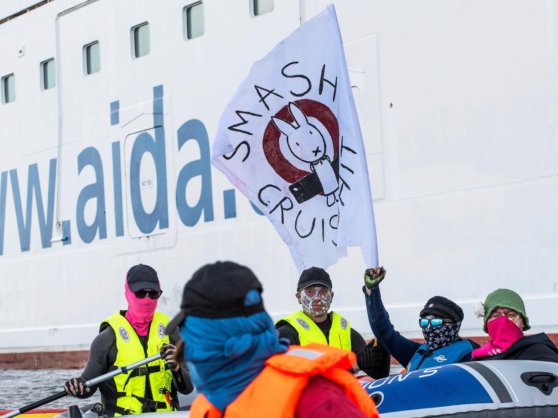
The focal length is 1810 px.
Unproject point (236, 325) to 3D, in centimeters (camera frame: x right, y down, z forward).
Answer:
(-8, 21, 330)

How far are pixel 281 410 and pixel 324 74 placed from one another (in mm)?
6592

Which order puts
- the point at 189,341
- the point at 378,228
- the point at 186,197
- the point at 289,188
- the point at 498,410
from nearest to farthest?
1. the point at 189,341
2. the point at 498,410
3. the point at 289,188
4. the point at 378,228
5. the point at 186,197

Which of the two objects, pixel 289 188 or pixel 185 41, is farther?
pixel 185 41

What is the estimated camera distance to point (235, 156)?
9.58 m

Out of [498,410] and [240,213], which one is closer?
[498,410]

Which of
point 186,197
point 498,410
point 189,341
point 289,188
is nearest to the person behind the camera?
point 189,341

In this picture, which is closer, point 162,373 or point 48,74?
point 162,373

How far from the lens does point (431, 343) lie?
8920mm

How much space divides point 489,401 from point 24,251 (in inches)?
906

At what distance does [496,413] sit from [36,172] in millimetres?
23048

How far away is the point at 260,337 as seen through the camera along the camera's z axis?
3353 mm

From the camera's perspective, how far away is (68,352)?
94.3 feet

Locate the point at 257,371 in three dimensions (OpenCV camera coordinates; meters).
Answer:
(-0.04, 0.31, 3.39)

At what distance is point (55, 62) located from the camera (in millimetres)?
30314

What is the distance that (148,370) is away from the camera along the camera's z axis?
369 inches

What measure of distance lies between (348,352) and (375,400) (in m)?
5.00

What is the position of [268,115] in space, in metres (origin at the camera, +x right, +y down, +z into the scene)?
(-0.06, -0.50, 9.66)

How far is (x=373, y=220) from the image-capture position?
8.89 m

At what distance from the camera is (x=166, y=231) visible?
1024 inches

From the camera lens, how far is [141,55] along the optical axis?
2783 centimetres

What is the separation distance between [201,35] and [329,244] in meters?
17.0

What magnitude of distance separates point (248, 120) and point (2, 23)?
2411 centimetres
